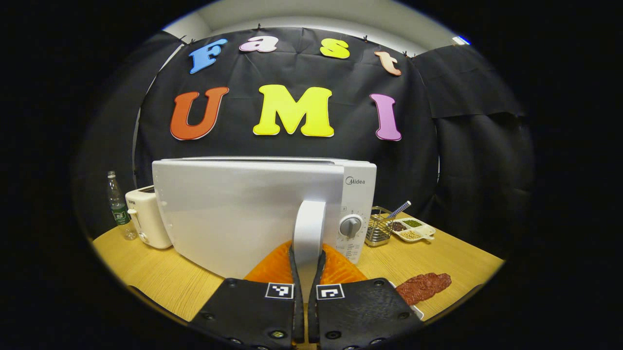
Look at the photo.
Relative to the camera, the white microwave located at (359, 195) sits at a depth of 224 mm.
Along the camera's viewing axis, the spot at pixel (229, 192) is 138 mm out.
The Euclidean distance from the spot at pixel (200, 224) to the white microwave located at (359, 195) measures 225 mm.
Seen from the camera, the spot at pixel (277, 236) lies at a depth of 140 mm.
